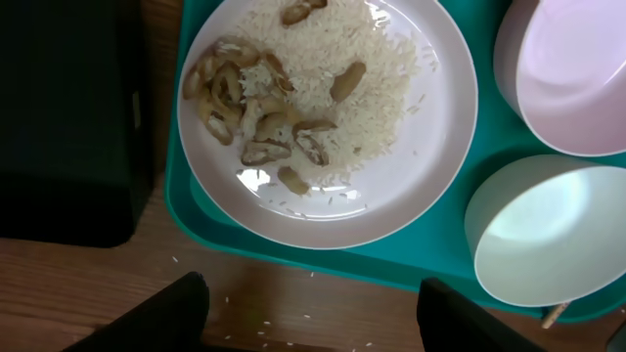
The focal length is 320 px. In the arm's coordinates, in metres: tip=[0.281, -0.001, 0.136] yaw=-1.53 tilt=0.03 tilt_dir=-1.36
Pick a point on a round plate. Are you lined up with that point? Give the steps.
Round plate: at (392, 191)
Where the gripper would land: (307, 145)
Error right in the picture ≈ 0.063 m
Error up in the picture ≈ -0.042 m
Picture right, in the arm's axes = (cos(yaw), sin(yaw)) = (cos(-1.53), sin(-1.53)) = (0.041, -0.999)
Picture up, in the arm's axes = (-sin(yaw), cos(yaw)) = (0.999, 0.041)
Move = error right * picture right + error up * picture up = 0.063 * (0.041, -0.999) + (-0.042) * (0.999, 0.041) = (-0.039, -0.065) m
Target = tip + move = (0.281, -0.001) + (-0.039, -0.065) = (0.242, -0.066) m
Distance to move = sqrt((-0.039)^2 + (-0.065)^2) = 0.076 m
Lined up (within 0.02 m)? 0.076 >= 0.02, so no
